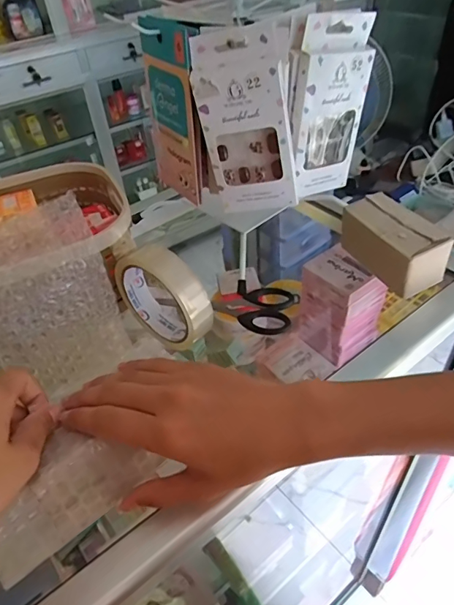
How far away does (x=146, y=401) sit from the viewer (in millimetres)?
264

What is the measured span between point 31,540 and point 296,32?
0.39m

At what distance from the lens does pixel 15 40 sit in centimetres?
159.6

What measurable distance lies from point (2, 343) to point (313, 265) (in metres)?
0.36

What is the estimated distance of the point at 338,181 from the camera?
1.399 feet

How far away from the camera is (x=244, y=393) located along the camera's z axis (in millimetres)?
281

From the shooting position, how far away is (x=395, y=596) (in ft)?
3.50

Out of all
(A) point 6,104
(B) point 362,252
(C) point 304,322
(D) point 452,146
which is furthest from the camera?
(A) point 6,104

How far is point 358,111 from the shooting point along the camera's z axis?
15.45 inches

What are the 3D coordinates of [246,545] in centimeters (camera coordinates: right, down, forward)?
(5.3, 65.6, 121.1)

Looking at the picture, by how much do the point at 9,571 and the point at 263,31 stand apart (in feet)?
1.25

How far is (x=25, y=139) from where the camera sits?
64.96 inches

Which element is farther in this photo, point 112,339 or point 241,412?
point 112,339

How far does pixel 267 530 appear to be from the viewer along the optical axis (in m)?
1.23

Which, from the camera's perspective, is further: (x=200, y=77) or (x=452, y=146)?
(x=452, y=146)

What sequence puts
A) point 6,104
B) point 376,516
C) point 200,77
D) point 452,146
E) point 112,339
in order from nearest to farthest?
point 200,77, point 112,339, point 376,516, point 452,146, point 6,104

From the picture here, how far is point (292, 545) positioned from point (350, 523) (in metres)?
0.17

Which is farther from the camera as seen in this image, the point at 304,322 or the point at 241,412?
the point at 304,322

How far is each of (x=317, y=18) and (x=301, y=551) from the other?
1.24 m

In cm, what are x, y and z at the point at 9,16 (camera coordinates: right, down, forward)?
(-75.1, -98.6, 154.7)

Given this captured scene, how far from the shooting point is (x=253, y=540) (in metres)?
1.22

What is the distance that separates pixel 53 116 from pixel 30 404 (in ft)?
5.42

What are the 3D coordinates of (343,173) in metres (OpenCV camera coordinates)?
(0.111, -0.122, 0.424)
